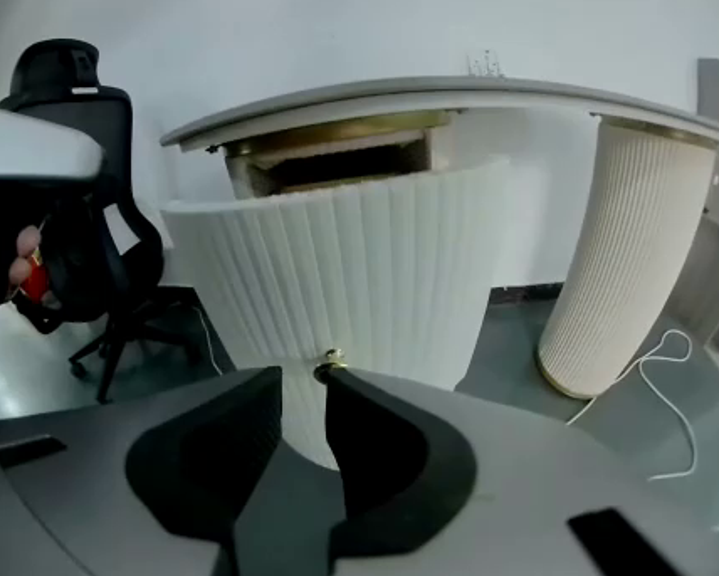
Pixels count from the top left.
the spot at x=172, y=321 camera distance: 103 centimeters
direct distance the spot at x=178, y=324–the spot at x=409, y=57: 135 centimeters
foreground pick, the spot at x=126, y=146 vs the spot at x=232, y=41: the spot at x=232, y=41
true distance the spot at x=267, y=26 to the spot at x=232, y=41: 12 centimeters
